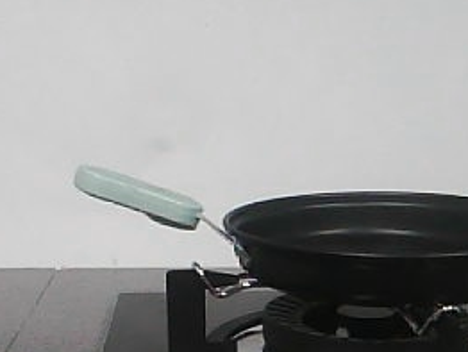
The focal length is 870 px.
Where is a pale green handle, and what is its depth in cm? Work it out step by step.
Position in the image: (179, 209)
Opposite edges: (75, 174), (200, 217)
Span in pixels = sqrt((200 - 75)^2 + (217 - 174)^2) = 132 px
Physical span ≈ 6.1 cm
Distance = focal length * physical span / span in pixels = 870 * 6.1 / 132 = 40.2 cm
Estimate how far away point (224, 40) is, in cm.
68.7
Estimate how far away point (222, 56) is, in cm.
69.1
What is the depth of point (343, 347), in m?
0.418
